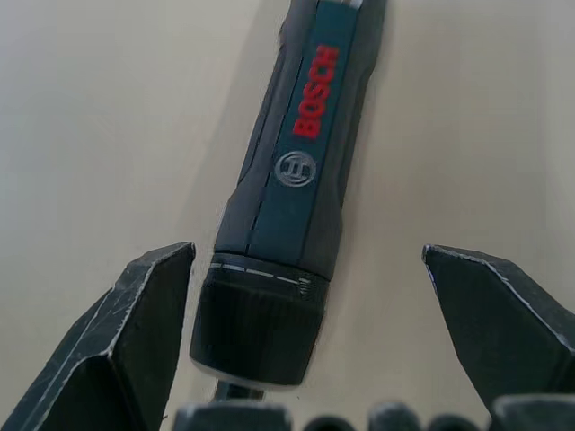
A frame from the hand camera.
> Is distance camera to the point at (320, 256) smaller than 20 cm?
yes
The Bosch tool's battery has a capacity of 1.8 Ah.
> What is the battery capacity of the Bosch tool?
1.8 Ah
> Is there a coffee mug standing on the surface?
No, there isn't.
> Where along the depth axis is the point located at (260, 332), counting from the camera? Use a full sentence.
The range from the camera to the point located at (260, 332) is 9.7 cm.
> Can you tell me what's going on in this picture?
A dark Bosch power tool lies on a plain pale surface, with the black fingers of a gripper on either side of it.
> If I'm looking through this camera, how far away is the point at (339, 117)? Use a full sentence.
In camera coordinates, the point at (339, 117) has a depth of 11.2 cm.
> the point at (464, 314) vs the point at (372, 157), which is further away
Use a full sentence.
Out of the point at (464, 314) and the point at (372, 157), the one further from the camera is the point at (372, 157).
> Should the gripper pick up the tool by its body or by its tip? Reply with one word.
Body
